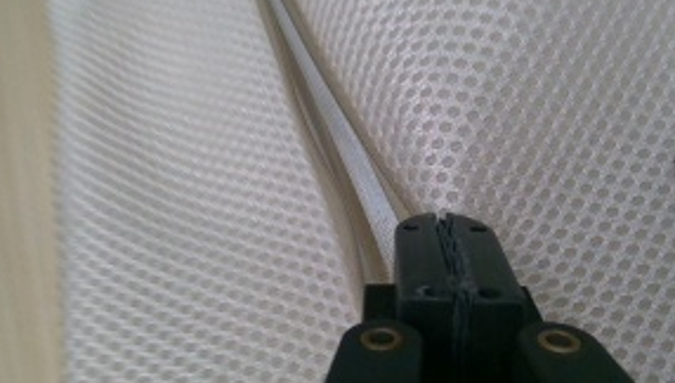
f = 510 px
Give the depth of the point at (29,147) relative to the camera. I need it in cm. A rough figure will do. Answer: 18 centimetres.
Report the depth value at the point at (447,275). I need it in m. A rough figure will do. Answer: 0.08 metres.
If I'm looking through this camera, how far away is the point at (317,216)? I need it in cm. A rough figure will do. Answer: 15 centimetres.
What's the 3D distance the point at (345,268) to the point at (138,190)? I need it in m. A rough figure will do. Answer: 0.07 metres.
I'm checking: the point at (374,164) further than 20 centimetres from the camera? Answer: No.
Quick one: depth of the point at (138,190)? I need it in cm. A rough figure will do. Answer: 17 centimetres.
